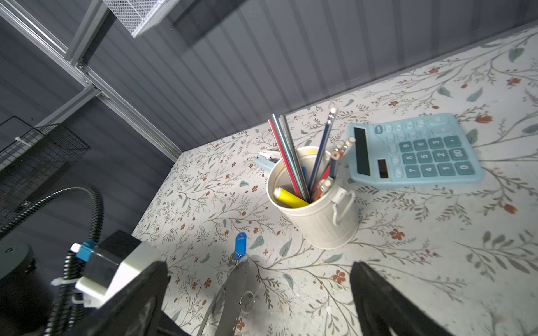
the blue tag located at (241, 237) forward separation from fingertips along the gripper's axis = 21 cm.
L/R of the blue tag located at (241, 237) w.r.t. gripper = Left.
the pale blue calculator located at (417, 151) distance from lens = 27 cm.
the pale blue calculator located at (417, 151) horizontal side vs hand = Right.
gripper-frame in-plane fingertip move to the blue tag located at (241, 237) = 3 cm left and 20 cm down.
